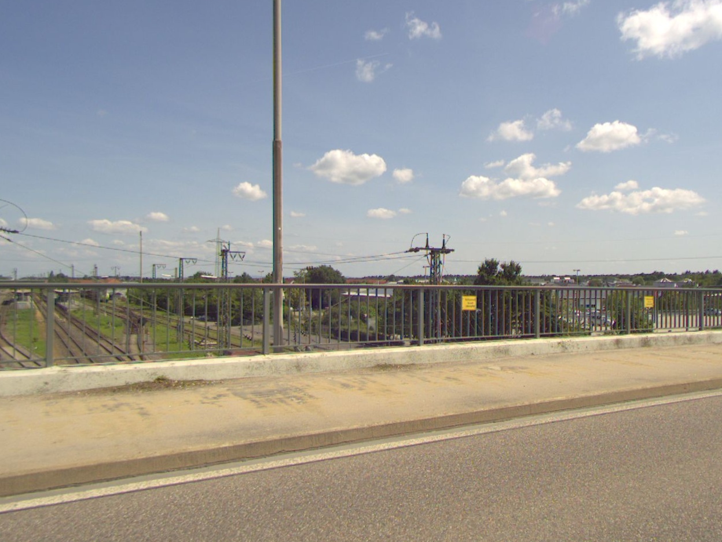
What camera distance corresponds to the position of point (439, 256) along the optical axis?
31.0 meters

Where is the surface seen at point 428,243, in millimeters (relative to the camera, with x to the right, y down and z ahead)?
(3643, -1438, 30731)

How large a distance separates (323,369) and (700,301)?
370 inches

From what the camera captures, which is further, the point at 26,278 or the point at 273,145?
the point at 273,145

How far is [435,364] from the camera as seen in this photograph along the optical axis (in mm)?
8254

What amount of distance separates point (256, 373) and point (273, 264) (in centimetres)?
151

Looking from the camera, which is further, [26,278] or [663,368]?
[663,368]

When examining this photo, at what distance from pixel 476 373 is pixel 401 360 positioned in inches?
48.8

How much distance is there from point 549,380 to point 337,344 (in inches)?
114

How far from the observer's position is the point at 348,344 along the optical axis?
8216 mm

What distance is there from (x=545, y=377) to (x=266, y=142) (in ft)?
15.8

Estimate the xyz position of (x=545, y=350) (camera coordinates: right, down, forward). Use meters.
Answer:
(3.17, 1.30, 9.75)

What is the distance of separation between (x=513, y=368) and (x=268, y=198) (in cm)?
407

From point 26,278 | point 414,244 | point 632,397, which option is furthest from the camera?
point 414,244

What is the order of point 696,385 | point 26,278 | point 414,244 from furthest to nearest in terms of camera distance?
point 414,244
point 696,385
point 26,278

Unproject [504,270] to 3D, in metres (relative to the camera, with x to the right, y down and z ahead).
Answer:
(15.24, -0.09, 60.71)

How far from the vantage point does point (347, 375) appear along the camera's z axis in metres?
7.14

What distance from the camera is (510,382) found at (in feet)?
22.8

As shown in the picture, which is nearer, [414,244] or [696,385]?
[696,385]

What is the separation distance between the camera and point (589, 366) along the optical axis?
8170 mm

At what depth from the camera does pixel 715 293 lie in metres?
12.9

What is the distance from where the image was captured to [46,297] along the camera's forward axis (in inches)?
248

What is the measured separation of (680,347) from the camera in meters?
10.5
